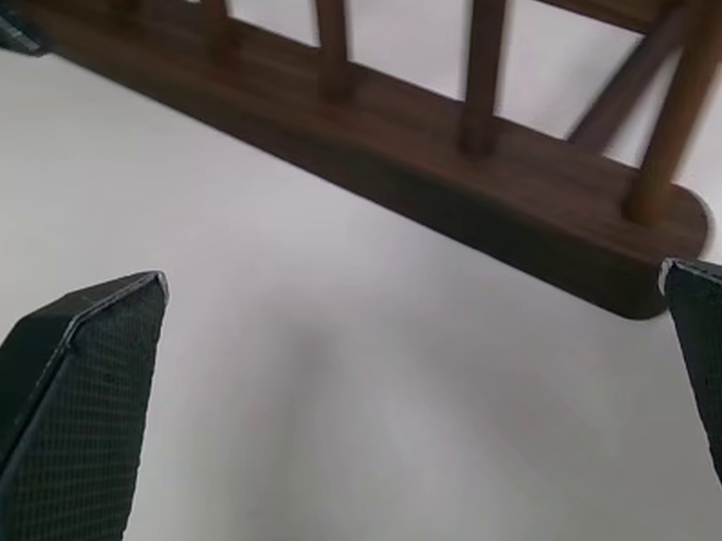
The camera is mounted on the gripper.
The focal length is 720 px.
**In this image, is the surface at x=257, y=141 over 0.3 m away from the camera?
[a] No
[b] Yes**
a

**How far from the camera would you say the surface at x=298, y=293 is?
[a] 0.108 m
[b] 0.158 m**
b

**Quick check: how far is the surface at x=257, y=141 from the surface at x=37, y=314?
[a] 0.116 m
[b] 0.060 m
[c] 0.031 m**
a

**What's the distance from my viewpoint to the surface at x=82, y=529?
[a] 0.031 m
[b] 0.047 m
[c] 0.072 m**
c

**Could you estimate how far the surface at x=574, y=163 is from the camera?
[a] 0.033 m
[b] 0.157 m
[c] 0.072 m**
b

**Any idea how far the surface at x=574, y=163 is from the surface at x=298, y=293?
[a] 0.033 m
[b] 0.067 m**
b

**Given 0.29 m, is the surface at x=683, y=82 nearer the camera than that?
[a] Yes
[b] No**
a

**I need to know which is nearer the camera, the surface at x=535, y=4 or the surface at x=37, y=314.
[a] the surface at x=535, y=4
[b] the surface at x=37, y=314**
b

